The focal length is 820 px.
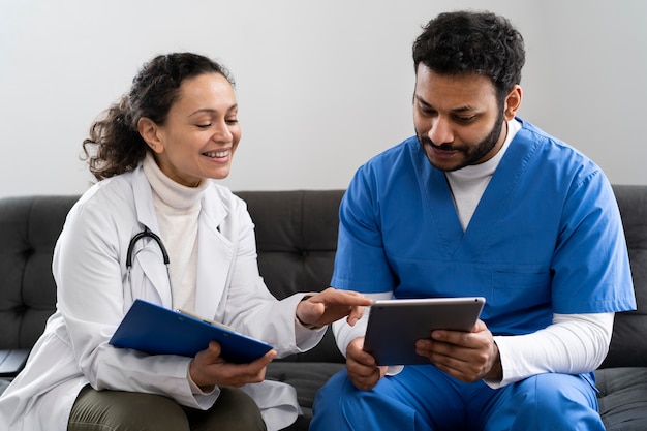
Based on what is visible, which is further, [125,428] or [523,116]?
[523,116]

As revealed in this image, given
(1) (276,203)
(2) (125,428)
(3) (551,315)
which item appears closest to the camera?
(2) (125,428)

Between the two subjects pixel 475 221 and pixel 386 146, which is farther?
pixel 386 146

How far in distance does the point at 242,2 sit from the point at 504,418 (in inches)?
65.2

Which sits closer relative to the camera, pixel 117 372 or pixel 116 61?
pixel 117 372

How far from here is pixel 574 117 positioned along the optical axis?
2705mm

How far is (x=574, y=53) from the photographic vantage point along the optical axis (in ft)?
8.75

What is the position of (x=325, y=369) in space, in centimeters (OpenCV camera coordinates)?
(0, 42, 224)

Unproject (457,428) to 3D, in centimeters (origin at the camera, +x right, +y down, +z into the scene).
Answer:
(29, 46, 179)

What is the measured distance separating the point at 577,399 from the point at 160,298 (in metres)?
0.90

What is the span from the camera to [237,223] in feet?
6.66

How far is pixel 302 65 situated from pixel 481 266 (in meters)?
1.16

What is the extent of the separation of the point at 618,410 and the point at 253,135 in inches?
56.5

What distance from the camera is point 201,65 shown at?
192 cm

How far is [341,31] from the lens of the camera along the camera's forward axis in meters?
2.69

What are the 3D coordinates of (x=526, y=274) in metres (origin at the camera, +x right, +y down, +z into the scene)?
(0.44, 0.13, 1.78)

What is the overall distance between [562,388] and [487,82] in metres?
0.64

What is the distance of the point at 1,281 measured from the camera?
2379mm

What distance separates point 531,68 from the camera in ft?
8.94

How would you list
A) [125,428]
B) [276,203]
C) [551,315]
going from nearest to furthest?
[125,428] → [551,315] → [276,203]

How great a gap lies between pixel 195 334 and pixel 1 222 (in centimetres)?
115

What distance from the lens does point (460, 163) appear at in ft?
5.79

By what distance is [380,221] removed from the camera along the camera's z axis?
6.25 feet
